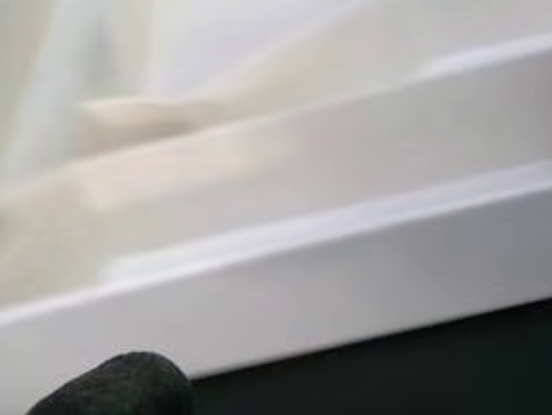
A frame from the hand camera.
- the camera and the spot at (254, 356) less than 20 in apart?
= yes
- Looking at this photo, is the spot at (299, 377) or the spot at (82, 402) farther from where the picture was taken?
= spot at (299, 377)
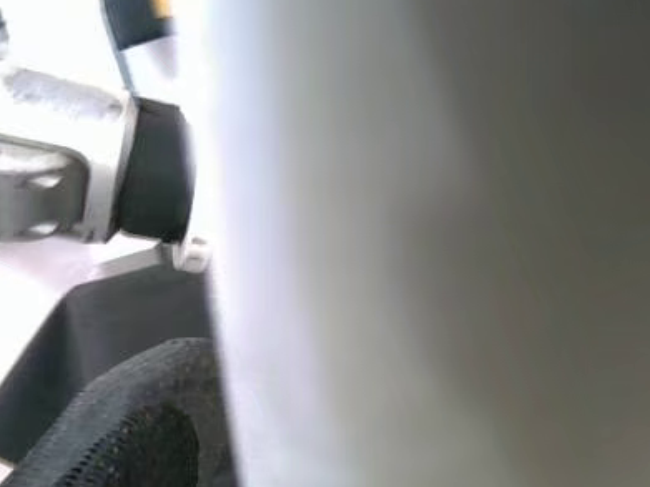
- the camera and the spot at (448, 324) less than 1.3 in apart?
= no
